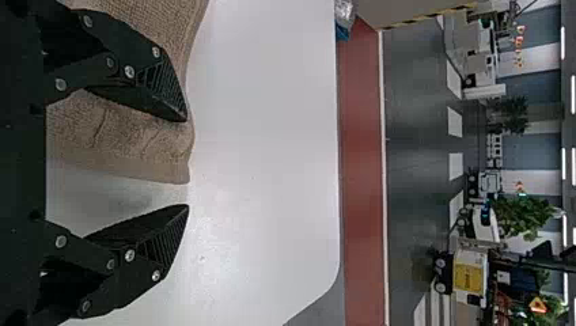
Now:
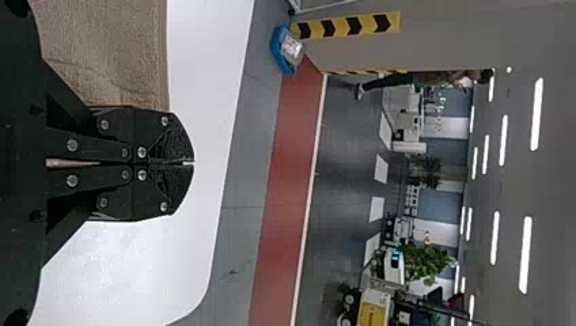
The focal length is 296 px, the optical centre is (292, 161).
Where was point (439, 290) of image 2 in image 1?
[547, 244]
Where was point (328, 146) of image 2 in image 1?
[393, 107]
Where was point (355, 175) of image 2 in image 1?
[426, 134]
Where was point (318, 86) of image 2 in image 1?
[375, 46]
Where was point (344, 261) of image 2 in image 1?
[428, 225]
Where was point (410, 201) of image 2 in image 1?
[493, 152]
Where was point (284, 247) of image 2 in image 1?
[366, 218]
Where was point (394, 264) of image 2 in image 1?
[485, 221]
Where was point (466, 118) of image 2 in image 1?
[555, 44]
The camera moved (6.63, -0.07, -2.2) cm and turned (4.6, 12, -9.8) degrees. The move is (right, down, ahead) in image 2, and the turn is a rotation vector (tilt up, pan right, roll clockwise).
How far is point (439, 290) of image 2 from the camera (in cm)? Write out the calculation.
In image 1: (547, 244)
Lens distortion: small
Corrected for the turn = (547, 244) rotated by (-4.6, -12, 9.8) degrees = (443, 290)
Shift in x = 443 - 439 = 4 px, too small to triangulate
Depth by eye ≈ 561.3 cm
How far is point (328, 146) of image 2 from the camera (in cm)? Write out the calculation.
In image 1: (393, 107)
Lens distortion: small
Corrected for the turn = (393, 107) rotated by (-4.6, -12, 9.8) degrees = (332, 145)
Shift in x = 332 - 328 = 4 px, too small to triangulate
Depth by eye ≈ 337.5 cm
